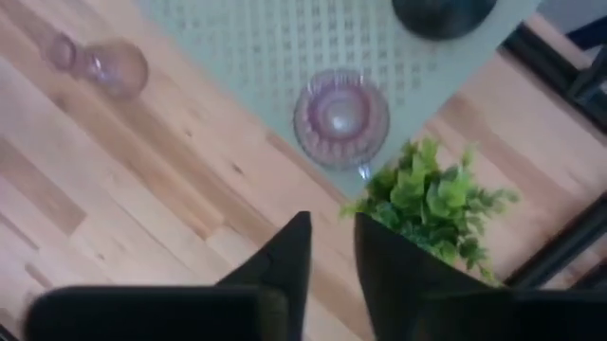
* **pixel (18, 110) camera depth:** 40.8 cm
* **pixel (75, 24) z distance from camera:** 38.4 cm
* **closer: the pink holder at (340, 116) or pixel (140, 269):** The pink holder at (340, 116)
